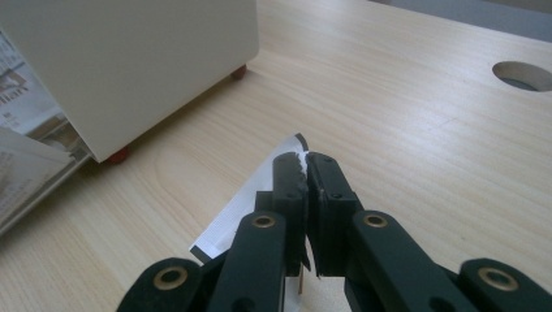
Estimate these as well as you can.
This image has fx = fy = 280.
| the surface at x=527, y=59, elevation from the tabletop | 0.0 cm |
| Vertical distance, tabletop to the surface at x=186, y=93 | 2.6 cm |
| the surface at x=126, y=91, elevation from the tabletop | 5.0 cm |
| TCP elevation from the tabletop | 5.6 cm |
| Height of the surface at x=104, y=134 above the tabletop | 3.3 cm |
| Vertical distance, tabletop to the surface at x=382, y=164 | 0.0 cm |
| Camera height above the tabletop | 14.4 cm |
